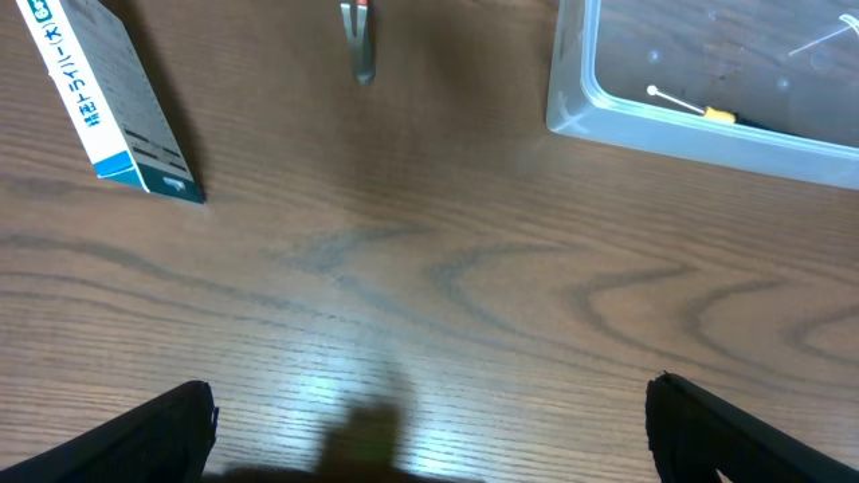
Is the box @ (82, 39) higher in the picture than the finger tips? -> yes
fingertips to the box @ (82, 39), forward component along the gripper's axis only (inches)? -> 8.0
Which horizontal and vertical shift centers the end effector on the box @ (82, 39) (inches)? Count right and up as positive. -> (-7.9, 2.7)
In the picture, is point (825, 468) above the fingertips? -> no
